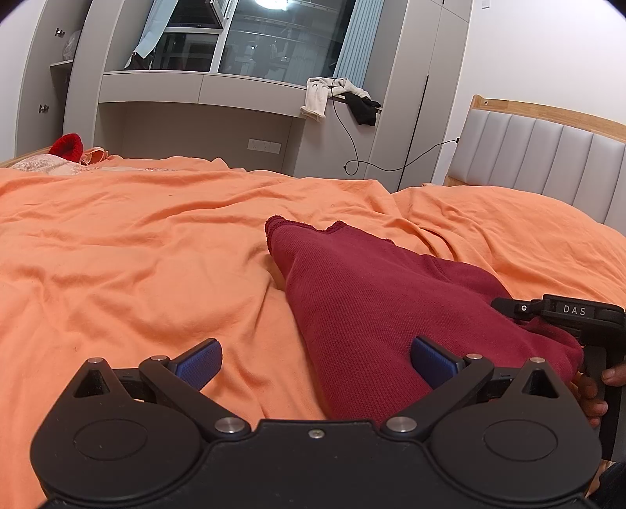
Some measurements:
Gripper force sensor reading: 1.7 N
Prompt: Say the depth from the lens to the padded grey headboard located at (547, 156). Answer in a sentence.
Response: The photo places the padded grey headboard located at (547, 156) at a depth of 85.5 cm.

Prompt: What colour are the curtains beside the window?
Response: The curtains beside the window are light blue.

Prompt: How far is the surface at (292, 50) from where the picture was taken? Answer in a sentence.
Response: The camera sees the surface at (292, 50) at a depth of 201.0 cm.

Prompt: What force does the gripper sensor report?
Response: The gripper sensor reports a force of 1.7 N.

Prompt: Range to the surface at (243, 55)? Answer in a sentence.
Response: The surface at (243, 55) is at a depth of 190.2 cm.

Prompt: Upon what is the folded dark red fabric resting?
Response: The folded dark red fabric is resting on the bed.

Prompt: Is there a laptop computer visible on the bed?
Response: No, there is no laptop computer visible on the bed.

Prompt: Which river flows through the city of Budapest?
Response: The Danube

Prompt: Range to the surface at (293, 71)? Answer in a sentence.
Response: Along the camera's viewing axis, the surface at (293, 71) is 210.7 cm out.

